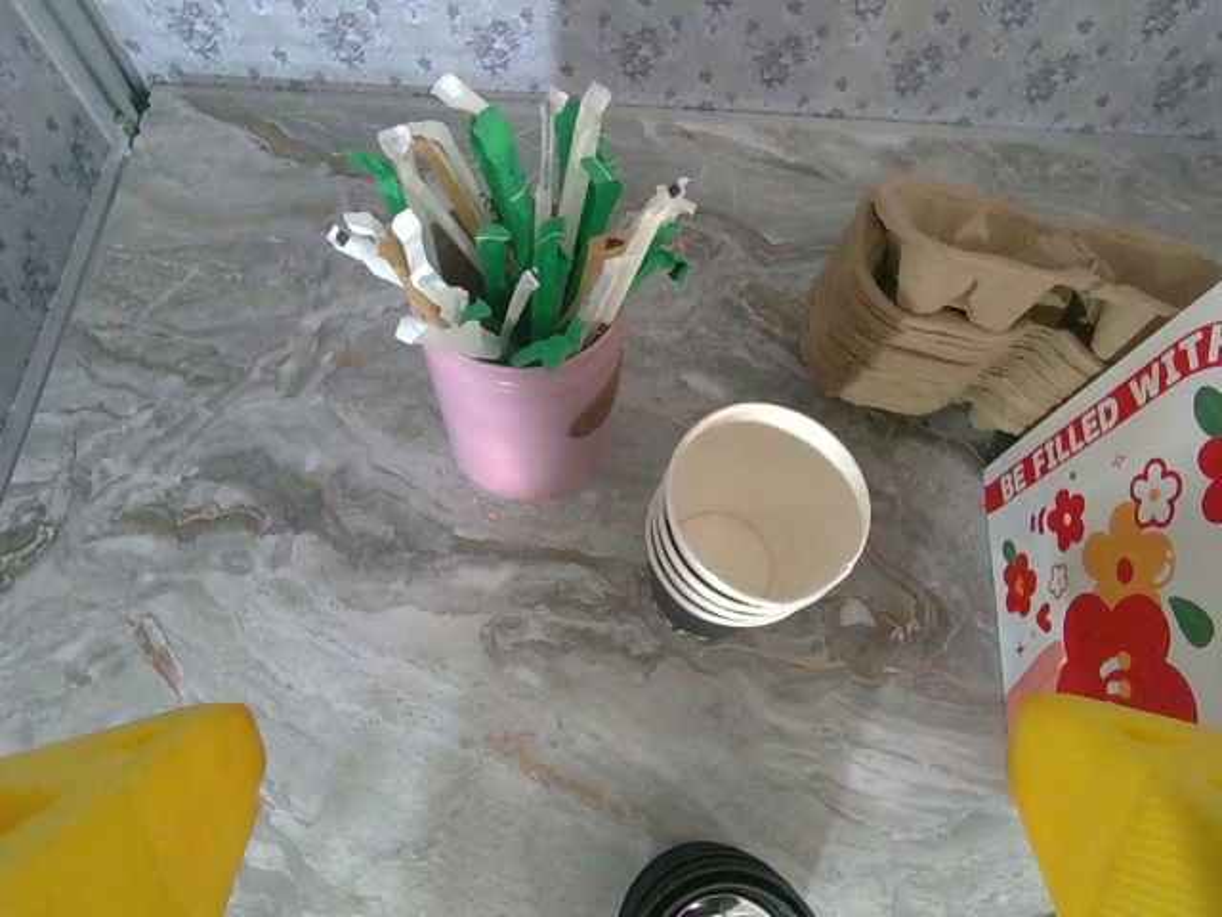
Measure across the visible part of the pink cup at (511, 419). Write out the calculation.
True size ≈ 9.3 cm
Edge pixels: (447, 428), (611, 406)
Apparent size = √((611 − 447)² + (428 − 406)²) = 165 px
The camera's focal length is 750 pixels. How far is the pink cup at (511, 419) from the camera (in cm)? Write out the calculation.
Depth = focal length × true size ÷ apparent size = 750 × 9.3 ÷ 165 = 42.3 cm
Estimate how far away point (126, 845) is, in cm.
7.1
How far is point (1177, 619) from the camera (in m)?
0.320
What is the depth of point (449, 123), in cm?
60.8
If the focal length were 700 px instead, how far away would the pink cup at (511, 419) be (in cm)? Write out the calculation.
Depth = focal length × true size ÷ apparent size = 700 × 9.3 ÷ 165 = 39.5 cm
